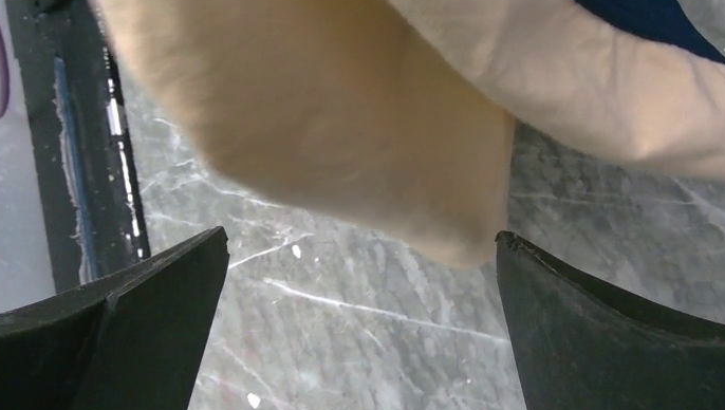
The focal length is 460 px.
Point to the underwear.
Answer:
[321,93]

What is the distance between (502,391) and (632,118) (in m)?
0.18

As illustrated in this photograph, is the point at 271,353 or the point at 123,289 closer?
the point at 123,289

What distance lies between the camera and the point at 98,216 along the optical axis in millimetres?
381

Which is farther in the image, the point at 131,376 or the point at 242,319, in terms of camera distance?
the point at 242,319

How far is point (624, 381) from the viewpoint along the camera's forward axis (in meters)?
0.07

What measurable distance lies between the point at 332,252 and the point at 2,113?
0.39 m

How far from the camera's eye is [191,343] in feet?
0.41

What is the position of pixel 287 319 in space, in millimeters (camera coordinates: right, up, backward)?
(-47, -72, -293)

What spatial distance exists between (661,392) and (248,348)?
28.1cm

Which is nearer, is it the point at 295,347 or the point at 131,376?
the point at 131,376

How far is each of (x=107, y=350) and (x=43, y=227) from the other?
404mm

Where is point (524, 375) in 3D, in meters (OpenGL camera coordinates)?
(0.043, -0.045, -0.121)

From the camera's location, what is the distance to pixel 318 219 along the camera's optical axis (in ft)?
0.92

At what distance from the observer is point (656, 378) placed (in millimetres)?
63

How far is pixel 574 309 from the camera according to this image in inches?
3.52

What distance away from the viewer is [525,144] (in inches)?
8.67

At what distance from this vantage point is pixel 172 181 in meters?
0.34
